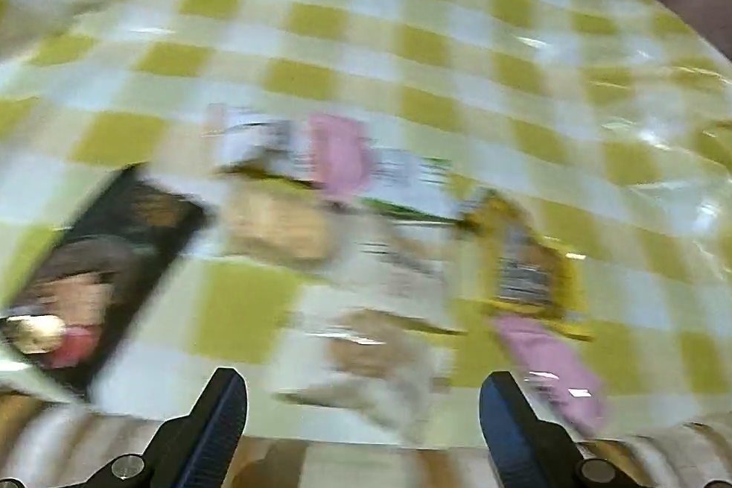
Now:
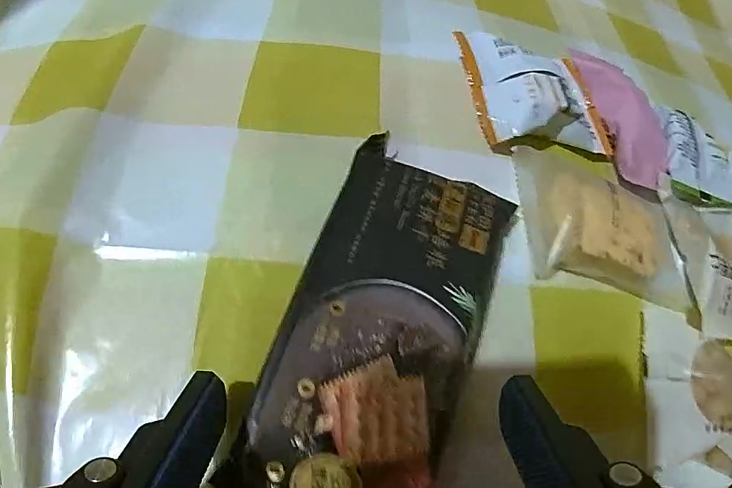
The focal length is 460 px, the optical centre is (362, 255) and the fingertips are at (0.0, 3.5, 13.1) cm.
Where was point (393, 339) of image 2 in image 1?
[91, 266]
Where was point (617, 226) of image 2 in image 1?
[282, 222]
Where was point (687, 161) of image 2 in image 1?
[391, 184]
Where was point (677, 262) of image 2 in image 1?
[351, 254]
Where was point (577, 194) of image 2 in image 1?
[257, 203]
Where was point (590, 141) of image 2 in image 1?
[300, 172]
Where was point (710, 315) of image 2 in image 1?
[363, 290]
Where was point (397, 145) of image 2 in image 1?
[152, 172]
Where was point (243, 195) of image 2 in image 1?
[58, 196]
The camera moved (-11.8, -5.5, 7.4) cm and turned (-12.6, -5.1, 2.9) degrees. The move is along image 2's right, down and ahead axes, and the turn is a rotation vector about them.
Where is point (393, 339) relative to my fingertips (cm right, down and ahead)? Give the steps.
Match in image 1: (91, 266)
Lens distortion: too large to triangulate
Estimated depth ~ 12.4 cm
Right of the camera = (x - centre x) * depth / focal length = (393 - 362) * 12.4 / 460 = 0.8 cm
Down from the camera = (y - centre y) * depth / focal length = (339 - 255) * 12.4 / 460 = 2.3 cm
Offset = (right, down, depth) - fingertips = (0.8, 2.3, 12.4) - (0.0, 3.5, 13.1) = (0.8, -1.2, -0.7) cm
Is that point where the fingertips would close? maybe
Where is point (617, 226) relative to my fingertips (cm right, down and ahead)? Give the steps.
Match in image 1: (282, 222)
Lens distortion: too large to triangulate
Estimated depth ~ 15.3 cm
Right of the camera ~ 9.6 cm
Down from the camera ~ -1.1 cm
Offset = (right, down, depth) - fingertips = (9.6, -1.1, 15.3) - (0.0, 3.5, 13.1) = (9.6, -4.6, 2.2) cm
Is that point where the fingertips would close? no
